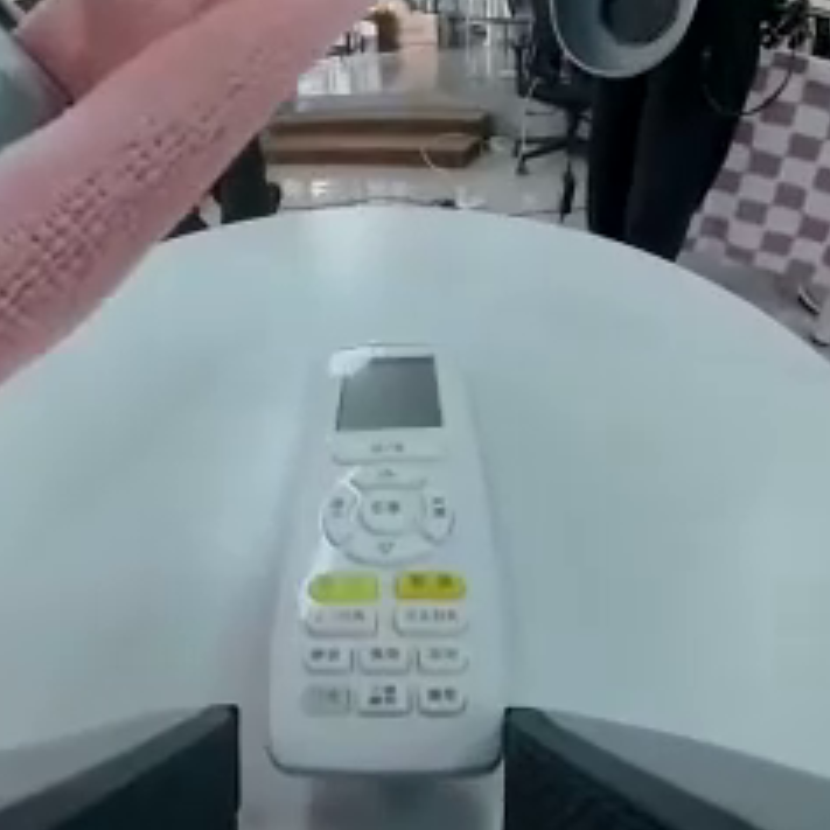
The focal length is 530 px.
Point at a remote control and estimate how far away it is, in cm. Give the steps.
Location: (383, 569)
Edges: (285, 562), (495, 562)
Span in pixels = 495 − 285 = 210 px
Actual span ≈ 5.3 cm
Depth = focal length × actual span ÷ span in pixels = 530 × 5.3 ÷ 210 = 13.4 cm
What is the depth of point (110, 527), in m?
0.178
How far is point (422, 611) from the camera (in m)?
0.120
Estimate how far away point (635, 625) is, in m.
0.135
